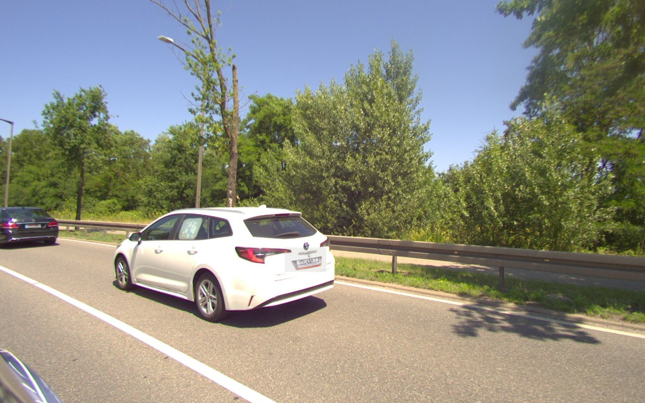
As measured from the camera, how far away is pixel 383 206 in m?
13.7

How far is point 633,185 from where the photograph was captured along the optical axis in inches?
505

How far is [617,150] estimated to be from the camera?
43.2 feet

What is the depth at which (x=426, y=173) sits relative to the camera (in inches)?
600

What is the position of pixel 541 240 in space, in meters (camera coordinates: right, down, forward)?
(6.92, 1.19, 11.41)

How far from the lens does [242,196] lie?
86.6 feet

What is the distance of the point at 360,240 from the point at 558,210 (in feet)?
29.7

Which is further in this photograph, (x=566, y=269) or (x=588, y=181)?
(x=588, y=181)

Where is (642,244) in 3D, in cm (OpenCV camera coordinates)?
(1032, 135, 1174)

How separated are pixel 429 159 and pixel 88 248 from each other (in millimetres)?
13682

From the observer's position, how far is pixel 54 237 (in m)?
12.4

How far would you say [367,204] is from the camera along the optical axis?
13562mm

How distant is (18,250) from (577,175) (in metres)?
18.2

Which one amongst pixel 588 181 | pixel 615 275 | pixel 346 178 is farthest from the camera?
pixel 346 178

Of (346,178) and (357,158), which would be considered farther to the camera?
(346,178)

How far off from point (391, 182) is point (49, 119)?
57.2 ft

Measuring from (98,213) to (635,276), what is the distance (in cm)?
3839

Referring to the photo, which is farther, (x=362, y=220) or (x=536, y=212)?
(x=362, y=220)

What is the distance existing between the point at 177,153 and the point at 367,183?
2595 centimetres

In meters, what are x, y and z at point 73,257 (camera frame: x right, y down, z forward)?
(-7.29, 1.60, 10.30)

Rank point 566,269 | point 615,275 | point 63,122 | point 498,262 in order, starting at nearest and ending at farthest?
point 615,275 → point 566,269 → point 498,262 → point 63,122

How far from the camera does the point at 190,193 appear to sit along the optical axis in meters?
32.8

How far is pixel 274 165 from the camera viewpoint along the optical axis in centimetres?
2003
